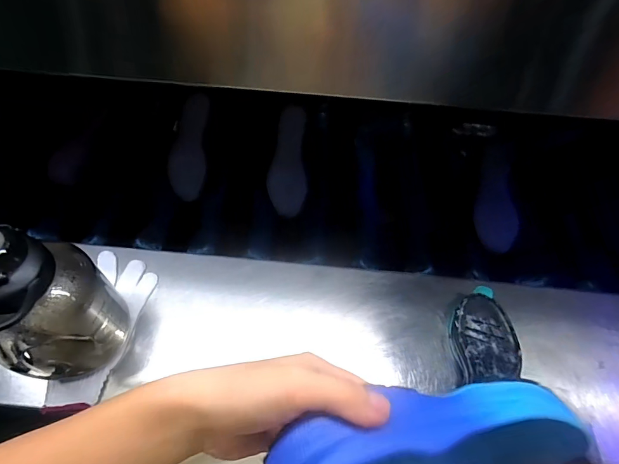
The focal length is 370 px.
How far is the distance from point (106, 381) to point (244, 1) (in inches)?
23.15

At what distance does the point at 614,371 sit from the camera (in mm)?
553

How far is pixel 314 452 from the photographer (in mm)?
183

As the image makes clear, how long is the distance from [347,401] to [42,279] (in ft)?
1.024

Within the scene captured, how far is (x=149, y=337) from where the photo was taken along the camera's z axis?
49.0cm

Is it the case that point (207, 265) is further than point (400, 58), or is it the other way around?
point (400, 58)

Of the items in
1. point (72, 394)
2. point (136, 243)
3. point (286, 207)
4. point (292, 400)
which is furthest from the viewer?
point (286, 207)

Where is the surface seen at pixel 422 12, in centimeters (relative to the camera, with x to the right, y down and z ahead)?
(17.6, -34.9, 60.3)

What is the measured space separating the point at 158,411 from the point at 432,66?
2.187 feet

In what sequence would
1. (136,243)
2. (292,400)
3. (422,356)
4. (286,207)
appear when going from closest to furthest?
(292,400)
(422,356)
(136,243)
(286,207)

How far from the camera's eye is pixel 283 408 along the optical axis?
0.186 meters

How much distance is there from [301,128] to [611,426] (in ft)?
2.068

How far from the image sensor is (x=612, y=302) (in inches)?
23.73

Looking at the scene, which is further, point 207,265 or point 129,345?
point 207,265

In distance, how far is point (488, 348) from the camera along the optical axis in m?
0.524

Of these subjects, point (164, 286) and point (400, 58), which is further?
point (400, 58)

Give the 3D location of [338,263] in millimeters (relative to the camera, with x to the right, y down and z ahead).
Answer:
(47, 54, 632)

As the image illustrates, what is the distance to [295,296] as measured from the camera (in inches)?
21.32

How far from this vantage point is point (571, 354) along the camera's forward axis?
0.553 m

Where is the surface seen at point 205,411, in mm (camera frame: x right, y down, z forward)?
(-56, 95, 192)

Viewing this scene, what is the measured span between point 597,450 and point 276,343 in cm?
41.8

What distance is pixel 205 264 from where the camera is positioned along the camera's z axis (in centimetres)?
55.2

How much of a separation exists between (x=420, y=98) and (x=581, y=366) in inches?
19.18
